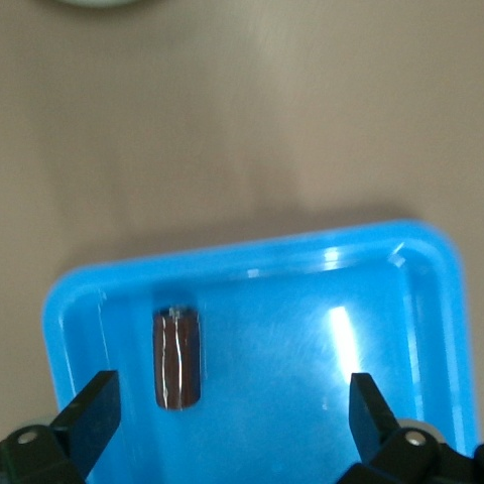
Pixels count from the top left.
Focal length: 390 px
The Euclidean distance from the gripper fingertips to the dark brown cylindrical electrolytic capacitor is 3.5 in.
